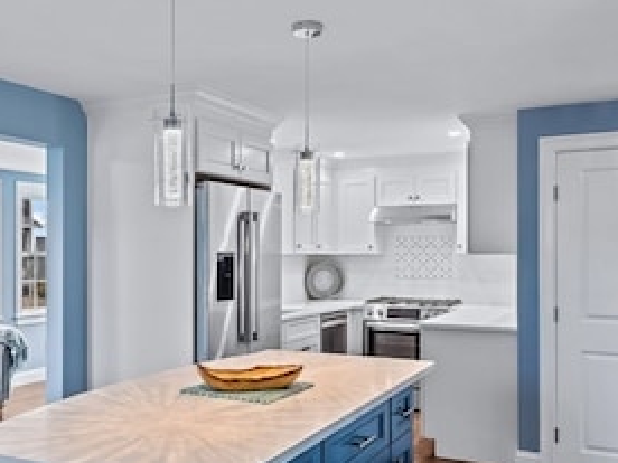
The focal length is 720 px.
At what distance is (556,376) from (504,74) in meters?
1.85

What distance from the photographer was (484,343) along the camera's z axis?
15.3ft

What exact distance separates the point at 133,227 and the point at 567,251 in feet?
8.35

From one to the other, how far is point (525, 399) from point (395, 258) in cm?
274

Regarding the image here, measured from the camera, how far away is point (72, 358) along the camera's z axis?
4042mm

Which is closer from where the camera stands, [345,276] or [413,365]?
[413,365]

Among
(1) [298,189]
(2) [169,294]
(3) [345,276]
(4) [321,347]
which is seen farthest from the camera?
(3) [345,276]

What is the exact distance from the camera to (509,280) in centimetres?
577

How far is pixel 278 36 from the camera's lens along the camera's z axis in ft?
9.83

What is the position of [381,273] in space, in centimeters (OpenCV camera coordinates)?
(69, 43, 712)

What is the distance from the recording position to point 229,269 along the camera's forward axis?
13.7 ft

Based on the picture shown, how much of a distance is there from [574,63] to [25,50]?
2.53m

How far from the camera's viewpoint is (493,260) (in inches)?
230

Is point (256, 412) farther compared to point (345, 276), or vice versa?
point (345, 276)

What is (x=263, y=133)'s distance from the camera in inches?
186

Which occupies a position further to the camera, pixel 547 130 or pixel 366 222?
pixel 366 222

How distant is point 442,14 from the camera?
9.13 ft

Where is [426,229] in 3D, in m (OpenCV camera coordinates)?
(1.09, -0.01, 6.95)

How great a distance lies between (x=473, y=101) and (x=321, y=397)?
98.7 inches

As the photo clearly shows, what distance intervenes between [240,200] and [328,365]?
4.96ft

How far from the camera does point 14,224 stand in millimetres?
7258

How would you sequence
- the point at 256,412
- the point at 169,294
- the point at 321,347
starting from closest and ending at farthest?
the point at 256,412 → the point at 169,294 → the point at 321,347

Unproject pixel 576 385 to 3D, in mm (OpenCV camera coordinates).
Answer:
(1555, 914, 4347)
